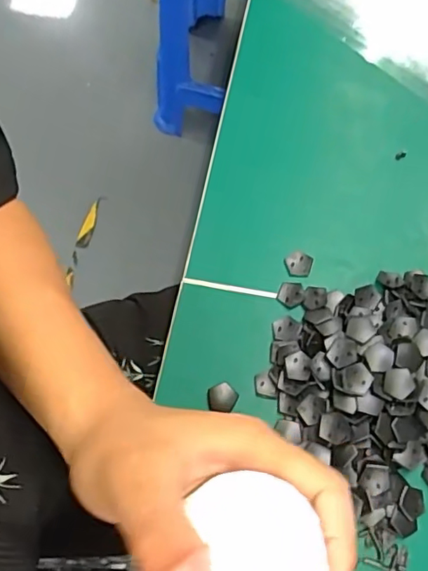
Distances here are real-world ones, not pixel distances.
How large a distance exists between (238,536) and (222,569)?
13mm

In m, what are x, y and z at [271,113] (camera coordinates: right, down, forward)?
(0.047, -0.132, 0.440)

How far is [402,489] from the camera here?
1.029 ft

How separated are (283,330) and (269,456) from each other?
0.497ft

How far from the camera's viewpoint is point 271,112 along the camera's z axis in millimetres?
440

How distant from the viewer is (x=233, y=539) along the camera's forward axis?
0.186 metres

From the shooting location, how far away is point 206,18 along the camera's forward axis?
139.0 cm

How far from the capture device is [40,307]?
296 mm

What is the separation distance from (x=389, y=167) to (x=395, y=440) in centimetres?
20.7

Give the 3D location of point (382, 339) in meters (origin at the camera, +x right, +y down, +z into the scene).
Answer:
(0.108, 0.036, 0.337)

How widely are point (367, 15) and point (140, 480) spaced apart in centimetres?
42.9

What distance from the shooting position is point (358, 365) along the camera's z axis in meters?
0.320

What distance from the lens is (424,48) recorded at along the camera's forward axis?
17.44 inches

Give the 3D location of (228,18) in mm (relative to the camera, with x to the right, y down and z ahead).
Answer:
(43, -650, 1422)

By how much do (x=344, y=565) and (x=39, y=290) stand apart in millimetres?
209

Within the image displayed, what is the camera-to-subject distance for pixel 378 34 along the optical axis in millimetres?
459

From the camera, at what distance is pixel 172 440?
21.5 cm

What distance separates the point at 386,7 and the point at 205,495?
16.92 inches
